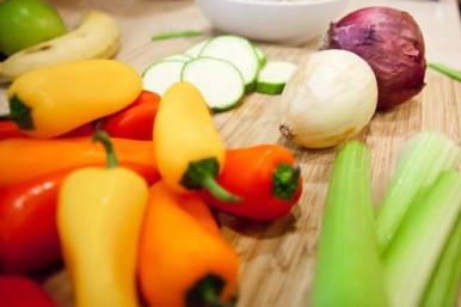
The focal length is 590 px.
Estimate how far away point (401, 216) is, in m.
0.39
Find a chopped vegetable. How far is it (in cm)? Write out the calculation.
Position in the image: (413, 179)
Endpoints: (377, 240), (443, 135)
Apparent size = sqrt((443 - 377)**2 + (240 - 135)**2) = 124 px
Real size ~ 8.7 cm
Depth = focal length * real size / apparent size = 590 * 8.7 / 124 = 41.4 cm
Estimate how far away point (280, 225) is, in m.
0.40
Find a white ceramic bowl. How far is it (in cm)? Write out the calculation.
Position in the image: (266, 11)
Endpoints: (195, 0), (338, 18)
Apparent size = sqrt((338 - 195)**2 + (18 - 0)**2) = 144 px
Real size ~ 15.8 cm
Depth = focal length * real size / apparent size = 590 * 15.8 / 144 = 64.7 cm
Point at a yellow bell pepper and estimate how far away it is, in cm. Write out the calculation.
Position in the image: (189, 142)
Endpoints: (172, 85), (214, 196)
Apparent size = sqrt((214 - 172)**2 + (196 - 85)**2) = 119 px
Real size ~ 7.3 cm
Depth = focal length * real size / apparent size = 590 * 7.3 / 119 = 36.2 cm
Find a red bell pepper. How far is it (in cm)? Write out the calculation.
Position in the image: (259, 182)
Endpoints: (202, 194), (300, 175)
Apparent size = sqrt((300 - 202)**2 + (194 - 175)**2) = 100 px
Real size ~ 6.4 cm
Depth = focal length * real size / apparent size = 590 * 6.4 / 100 = 37.8 cm
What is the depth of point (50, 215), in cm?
35.3
